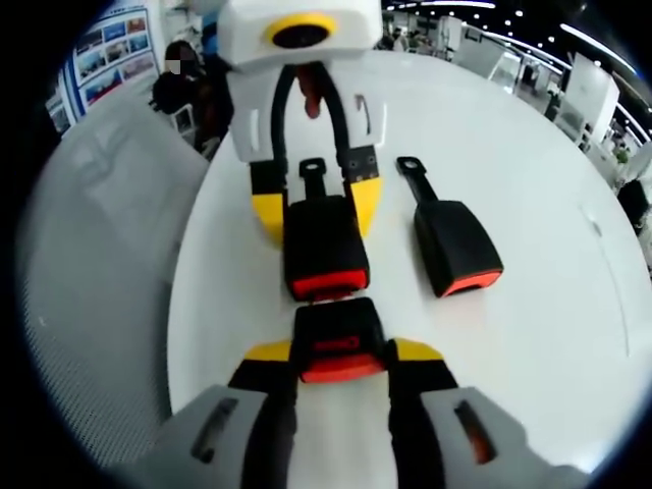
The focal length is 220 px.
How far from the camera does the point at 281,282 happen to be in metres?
0.153

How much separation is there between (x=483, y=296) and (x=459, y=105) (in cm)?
44.5

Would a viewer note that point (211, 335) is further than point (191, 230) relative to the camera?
No

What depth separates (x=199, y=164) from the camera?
23.5cm

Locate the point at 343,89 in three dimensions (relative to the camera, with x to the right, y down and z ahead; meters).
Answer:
(0.006, -0.095, 0.105)

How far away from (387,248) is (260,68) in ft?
0.504

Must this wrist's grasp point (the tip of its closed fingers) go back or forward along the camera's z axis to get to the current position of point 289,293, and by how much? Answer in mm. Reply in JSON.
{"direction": "forward", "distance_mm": 22}

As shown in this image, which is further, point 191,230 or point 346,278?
point 191,230

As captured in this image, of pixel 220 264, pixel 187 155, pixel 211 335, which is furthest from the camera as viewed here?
pixel 187 155

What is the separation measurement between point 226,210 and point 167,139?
140mm

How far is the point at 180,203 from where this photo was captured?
0.675ft

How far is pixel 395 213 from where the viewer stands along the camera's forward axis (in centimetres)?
18.0

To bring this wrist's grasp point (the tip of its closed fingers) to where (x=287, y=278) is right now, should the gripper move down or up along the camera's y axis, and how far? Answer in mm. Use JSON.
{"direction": "up", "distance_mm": 42}

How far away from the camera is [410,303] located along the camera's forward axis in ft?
0.454

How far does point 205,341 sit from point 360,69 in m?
0.214

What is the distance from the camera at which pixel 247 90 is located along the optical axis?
9.5 centimetres

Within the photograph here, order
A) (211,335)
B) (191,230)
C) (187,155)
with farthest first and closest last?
(187,155) > (191,230) > (211,335)

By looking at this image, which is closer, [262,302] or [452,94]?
[262,302]

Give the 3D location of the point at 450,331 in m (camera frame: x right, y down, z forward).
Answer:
(0.080, 0.059, 0.124)

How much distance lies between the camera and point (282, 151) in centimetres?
13.1

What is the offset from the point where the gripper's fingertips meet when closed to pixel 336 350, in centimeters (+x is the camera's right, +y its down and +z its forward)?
(-0.3, -0.8, -2.4)

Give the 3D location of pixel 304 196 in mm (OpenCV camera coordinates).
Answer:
(-29, -47, 198)

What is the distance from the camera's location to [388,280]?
0.149m

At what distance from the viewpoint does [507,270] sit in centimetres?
14.3

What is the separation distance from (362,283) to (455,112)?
406 mm

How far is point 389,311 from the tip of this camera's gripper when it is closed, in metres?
0.039

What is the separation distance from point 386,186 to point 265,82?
144mm
